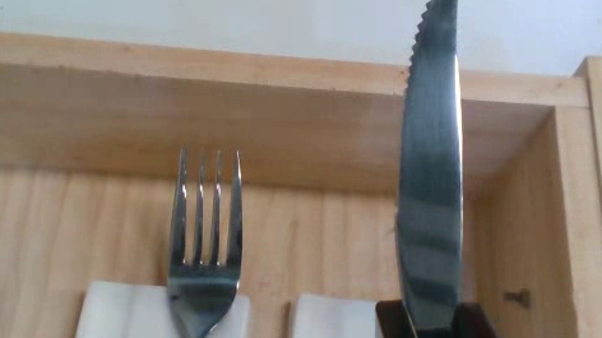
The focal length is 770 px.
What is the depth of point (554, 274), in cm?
30.3
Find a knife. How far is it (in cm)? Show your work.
Pixel: (430, 170)
Endpoints: (398, 188), (462, 188)
Size in pixels = 462 - 398 = 64 px
Physical size ~ 1.5 cm
Depth = focal length * physical size / size in pixels = 770 * 1.5 / 64 = 18.0 cm
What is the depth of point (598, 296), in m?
0.283
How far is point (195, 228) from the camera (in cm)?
35.2
